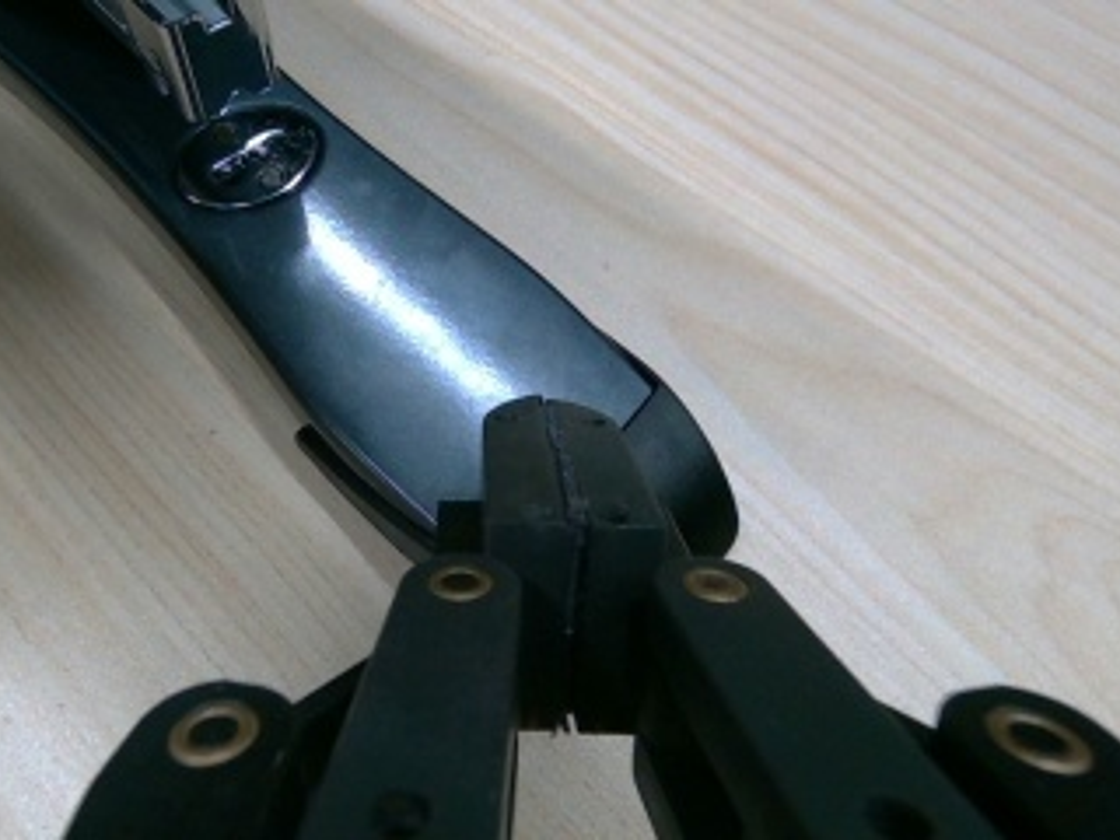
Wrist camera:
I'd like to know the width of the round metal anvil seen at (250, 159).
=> 25 mm
